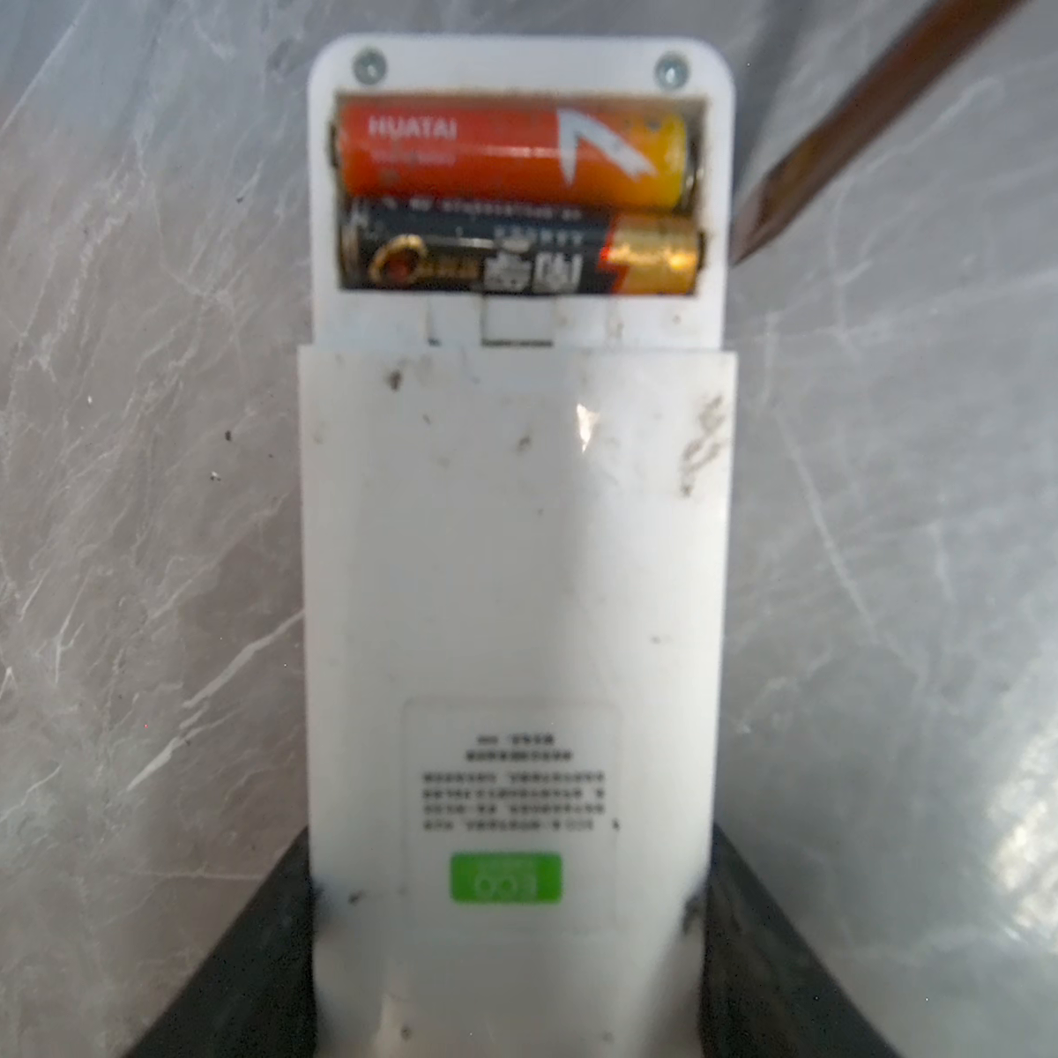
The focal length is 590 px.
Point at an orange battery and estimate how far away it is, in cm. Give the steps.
Pixel: (610, 156)
Edges: (334, 143), (695, 160)
Size in pixels = sqrt((695 - 334)^2 + (160 - 143)^2) = 361 px
Real size: about 4.4 cm
Distance from the camera = focal length * real size / size in pixels = 590 * 4.4 / 361 = 7.2 cm
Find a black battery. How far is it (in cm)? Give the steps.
Pixel: (410, 244)
Edges: (339, 242), (701, 254)
Size in pixels = sqrt((701 - 339)^2 + (254 - 242)^2) = 362 px
Real size: about 4.4 cm
Distance from the camera = focal length * real size / size in pixels = 590 * 4.4 / 362 = 7.2 cm
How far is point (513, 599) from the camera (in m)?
0.075
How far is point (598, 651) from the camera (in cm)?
7.5
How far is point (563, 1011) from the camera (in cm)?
8.1
